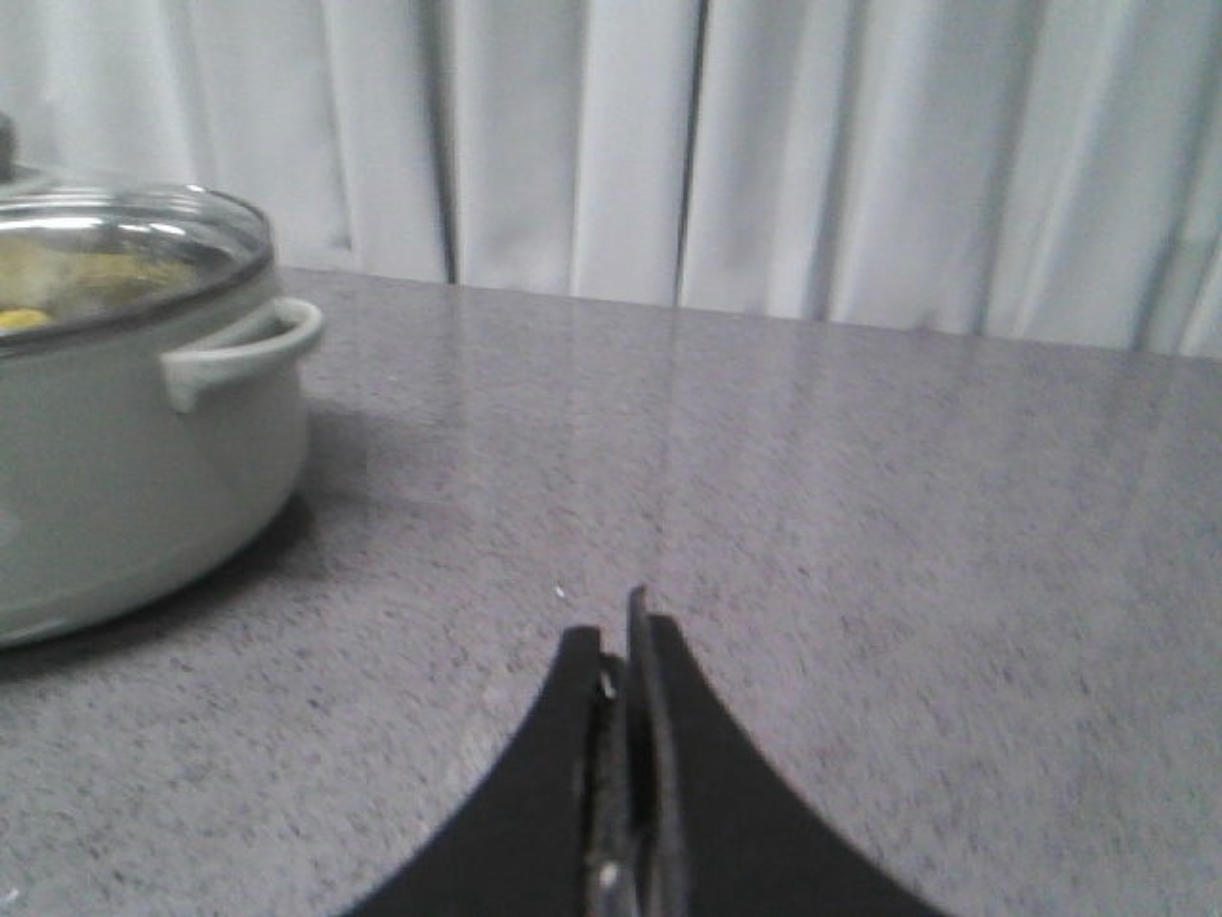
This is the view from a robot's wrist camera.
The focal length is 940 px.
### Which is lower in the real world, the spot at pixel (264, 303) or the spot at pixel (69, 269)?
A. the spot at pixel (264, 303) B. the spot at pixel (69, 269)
B

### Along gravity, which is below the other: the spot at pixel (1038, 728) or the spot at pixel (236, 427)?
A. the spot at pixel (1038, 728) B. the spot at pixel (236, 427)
A

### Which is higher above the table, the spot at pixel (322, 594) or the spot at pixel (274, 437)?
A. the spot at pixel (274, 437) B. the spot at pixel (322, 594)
A

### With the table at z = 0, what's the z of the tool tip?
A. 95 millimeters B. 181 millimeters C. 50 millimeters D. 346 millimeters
B

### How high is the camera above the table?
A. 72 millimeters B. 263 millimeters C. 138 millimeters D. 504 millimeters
B

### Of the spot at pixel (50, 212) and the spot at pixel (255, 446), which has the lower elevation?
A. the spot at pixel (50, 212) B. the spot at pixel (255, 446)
B

